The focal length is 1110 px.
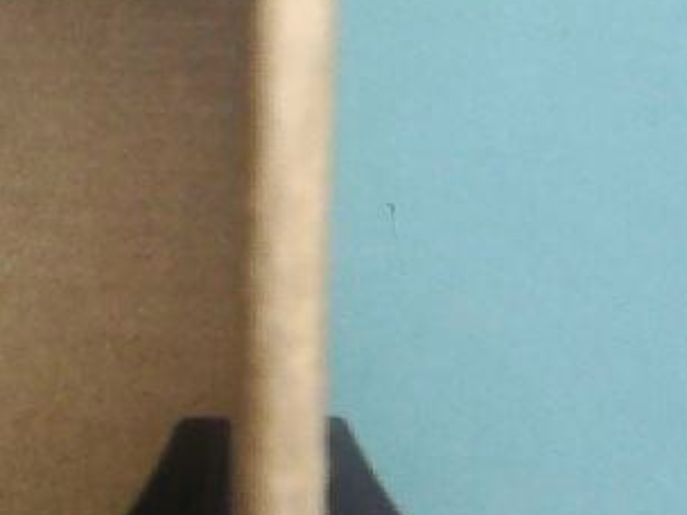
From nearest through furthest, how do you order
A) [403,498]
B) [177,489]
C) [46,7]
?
[177,489]
[46,7]
[403,498]

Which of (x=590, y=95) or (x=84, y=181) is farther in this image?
(x=590, y=95)

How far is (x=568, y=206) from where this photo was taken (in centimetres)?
37.0

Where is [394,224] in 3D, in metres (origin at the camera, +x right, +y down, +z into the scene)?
(0.016, -0.011, 0.365)

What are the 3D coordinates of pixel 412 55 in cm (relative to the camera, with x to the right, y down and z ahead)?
(2.3, -6.8, 37.5)

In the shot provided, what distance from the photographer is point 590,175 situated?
372 millimetres

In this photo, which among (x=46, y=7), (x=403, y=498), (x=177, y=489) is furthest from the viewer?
(x=403, y=498)

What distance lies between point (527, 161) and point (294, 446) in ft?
1.018

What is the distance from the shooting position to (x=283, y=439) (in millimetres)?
70

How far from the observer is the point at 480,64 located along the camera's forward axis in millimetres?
376

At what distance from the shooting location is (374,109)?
0.371 m

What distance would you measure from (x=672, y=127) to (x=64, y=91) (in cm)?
27.4

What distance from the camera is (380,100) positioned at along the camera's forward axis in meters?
0.371

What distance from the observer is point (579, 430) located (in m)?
0.359

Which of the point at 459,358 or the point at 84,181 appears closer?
the point at 84,181

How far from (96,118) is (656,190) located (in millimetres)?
264

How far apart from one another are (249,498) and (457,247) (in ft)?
0.967

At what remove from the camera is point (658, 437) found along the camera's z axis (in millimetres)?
361

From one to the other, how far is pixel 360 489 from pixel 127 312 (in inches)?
2.31

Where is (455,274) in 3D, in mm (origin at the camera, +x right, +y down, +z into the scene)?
(36, 5, 364)

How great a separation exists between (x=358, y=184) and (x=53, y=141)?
0.226m

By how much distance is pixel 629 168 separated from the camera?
1.226ft
